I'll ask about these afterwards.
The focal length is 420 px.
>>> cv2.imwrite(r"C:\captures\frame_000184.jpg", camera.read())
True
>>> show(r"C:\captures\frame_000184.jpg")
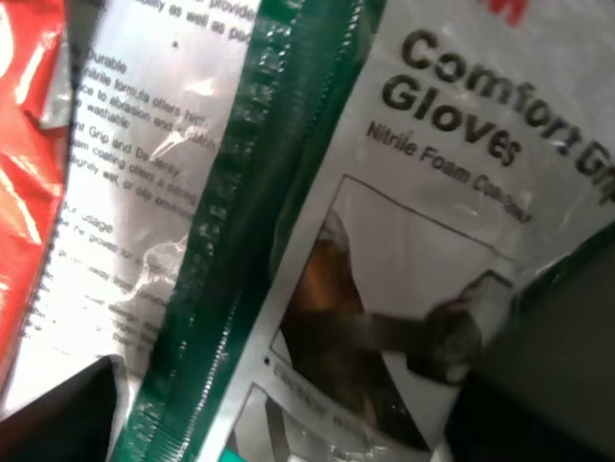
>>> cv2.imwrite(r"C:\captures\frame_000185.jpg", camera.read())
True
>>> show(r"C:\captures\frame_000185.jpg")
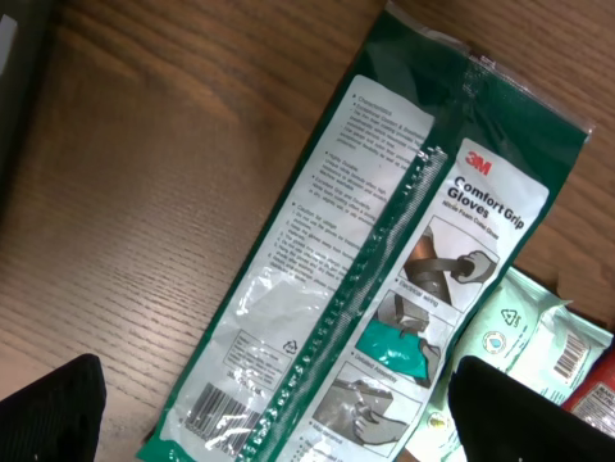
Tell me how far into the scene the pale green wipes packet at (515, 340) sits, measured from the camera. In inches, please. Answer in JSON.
{"result_in": 9.6}

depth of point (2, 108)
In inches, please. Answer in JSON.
{"result_in": 7.6}

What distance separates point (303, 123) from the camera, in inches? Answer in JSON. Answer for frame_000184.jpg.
{"result_in": 3.1}

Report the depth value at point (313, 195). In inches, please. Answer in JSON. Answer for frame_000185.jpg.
{"result_in": 9.2}

